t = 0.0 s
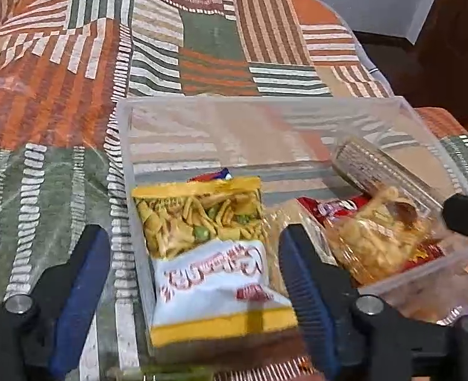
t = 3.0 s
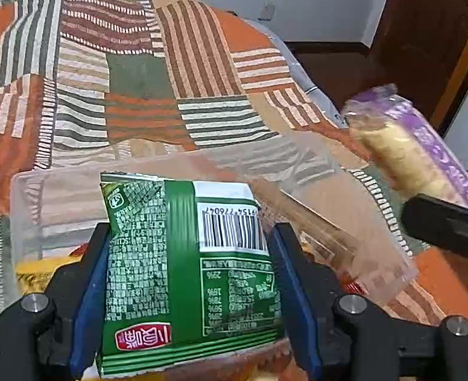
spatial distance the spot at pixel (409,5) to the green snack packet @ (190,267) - 2.333 meters.
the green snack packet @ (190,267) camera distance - 0.098 meters.
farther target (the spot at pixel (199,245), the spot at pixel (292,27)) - The spot at pixel (292,27).
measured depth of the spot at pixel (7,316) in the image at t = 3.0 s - 0.070 meters.
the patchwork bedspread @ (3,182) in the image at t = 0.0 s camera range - 0.236 meters.
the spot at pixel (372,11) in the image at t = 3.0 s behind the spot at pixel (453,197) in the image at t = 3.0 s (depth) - 1.985 meters.
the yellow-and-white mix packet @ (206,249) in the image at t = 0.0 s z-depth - 0.169 meters.
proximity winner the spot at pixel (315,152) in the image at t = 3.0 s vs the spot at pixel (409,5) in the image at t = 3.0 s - The spot at pixel (315,152) in the image at t = 3.0 s.
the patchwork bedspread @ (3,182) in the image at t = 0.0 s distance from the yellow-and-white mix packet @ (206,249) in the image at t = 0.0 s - 0.173 meters.
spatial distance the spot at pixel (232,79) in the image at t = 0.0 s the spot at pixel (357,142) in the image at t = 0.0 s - 0.283 meters.
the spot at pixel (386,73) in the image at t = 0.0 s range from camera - 1.932 meters.
